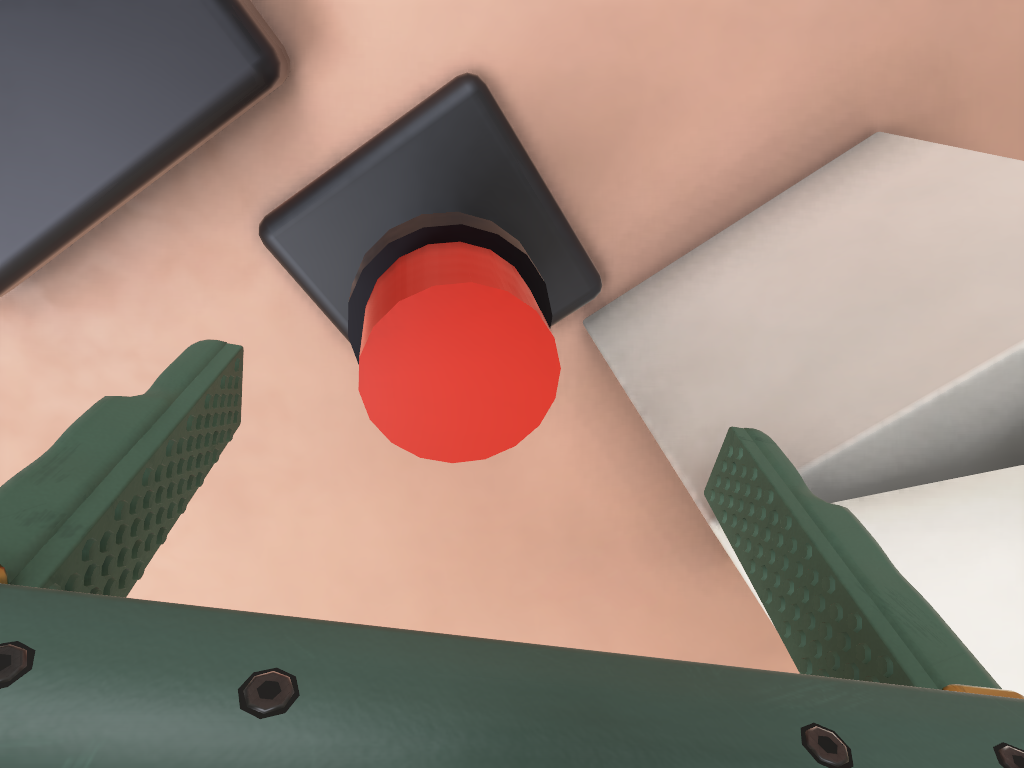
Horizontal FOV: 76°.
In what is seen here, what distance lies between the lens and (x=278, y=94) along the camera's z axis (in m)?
0.225

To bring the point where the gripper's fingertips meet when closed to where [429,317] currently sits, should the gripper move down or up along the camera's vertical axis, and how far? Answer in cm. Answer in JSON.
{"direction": "up", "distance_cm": 2.5}

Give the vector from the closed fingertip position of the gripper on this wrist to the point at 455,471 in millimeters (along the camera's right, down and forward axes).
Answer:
(-22, 32, 156)

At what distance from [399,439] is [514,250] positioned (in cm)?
6.4

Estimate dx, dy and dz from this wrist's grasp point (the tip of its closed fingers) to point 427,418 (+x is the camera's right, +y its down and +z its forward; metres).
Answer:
(-0.017, 0.000, 0.020)

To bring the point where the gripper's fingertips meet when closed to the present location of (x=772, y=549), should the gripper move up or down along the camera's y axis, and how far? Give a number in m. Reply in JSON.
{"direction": "down", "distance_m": 0.023}

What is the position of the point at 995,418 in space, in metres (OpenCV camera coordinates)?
(0.113, 0.008, 0.154)

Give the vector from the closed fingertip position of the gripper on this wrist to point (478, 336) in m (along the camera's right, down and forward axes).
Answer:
(-0.003, -0.021, 0.011)

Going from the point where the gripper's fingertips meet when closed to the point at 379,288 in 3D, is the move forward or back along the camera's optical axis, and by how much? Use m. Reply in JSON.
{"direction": "forward", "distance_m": 0.027}

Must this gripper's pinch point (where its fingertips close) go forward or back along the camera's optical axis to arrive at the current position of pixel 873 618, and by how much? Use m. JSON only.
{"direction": "back", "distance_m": 0.051}

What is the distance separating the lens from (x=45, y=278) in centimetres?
24.1

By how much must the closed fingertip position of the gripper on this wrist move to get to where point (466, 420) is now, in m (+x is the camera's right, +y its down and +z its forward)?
(-0.007, 0.000, 0.022)

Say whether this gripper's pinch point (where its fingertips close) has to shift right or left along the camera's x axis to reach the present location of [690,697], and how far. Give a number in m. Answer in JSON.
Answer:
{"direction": "right", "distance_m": 0.022}

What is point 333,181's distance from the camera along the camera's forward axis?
23.2 cm

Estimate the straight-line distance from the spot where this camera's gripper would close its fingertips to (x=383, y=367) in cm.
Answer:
3.2

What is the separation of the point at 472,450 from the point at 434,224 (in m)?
0.065

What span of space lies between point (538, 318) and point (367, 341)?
0.042m

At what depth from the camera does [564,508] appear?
32.9cm

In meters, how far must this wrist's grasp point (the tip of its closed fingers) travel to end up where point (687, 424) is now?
0.072

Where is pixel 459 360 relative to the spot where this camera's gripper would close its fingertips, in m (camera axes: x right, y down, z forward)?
(-0.008, -0.015, 0.013)
